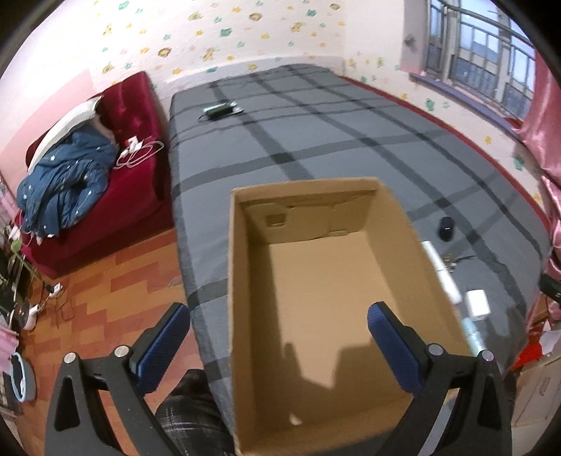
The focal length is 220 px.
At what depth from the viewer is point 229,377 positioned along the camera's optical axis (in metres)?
0.236

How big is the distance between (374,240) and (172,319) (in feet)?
1.069

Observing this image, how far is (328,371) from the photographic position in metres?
0.233

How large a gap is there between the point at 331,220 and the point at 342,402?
27.3 cm

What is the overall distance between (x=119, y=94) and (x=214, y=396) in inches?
66.68

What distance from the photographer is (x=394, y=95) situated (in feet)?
3.868

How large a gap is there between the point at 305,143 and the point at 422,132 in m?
0.549

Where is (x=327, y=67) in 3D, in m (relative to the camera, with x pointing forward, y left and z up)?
(1.412, -0.451, 1.557)

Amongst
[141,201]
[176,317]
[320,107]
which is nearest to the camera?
[176,317]

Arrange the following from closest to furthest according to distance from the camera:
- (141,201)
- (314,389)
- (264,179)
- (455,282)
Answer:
(314,389) → (455,282) → (264,179) → (141,201)

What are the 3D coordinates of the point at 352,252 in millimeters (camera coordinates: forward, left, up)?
(347, -128, -18)

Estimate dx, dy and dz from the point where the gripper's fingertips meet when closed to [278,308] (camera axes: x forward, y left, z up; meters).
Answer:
(0.161, -0.003, -0.057)

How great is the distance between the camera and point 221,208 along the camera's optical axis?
427 mm

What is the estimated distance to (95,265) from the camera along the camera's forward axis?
1.051 metres

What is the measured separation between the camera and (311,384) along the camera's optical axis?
8.80 inches

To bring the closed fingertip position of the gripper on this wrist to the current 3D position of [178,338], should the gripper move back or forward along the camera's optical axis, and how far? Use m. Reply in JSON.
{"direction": "back", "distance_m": 0.038}

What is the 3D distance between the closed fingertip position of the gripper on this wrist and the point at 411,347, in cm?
8.4

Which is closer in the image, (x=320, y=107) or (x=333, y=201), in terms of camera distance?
(x=333, y=201)

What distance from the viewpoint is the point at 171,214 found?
110.3cm

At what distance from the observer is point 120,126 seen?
3.399 feet

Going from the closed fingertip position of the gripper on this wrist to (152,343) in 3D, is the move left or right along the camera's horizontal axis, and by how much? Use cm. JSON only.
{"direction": "left", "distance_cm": 5.2}

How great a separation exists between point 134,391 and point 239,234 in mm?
219

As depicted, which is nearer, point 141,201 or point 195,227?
point 195,227

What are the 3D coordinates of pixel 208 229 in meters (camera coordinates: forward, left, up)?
(0.394, 0.129, 0.024)

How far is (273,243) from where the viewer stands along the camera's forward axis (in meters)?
0.363

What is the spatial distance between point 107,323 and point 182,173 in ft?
3.133

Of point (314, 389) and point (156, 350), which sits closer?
point (156, 350)
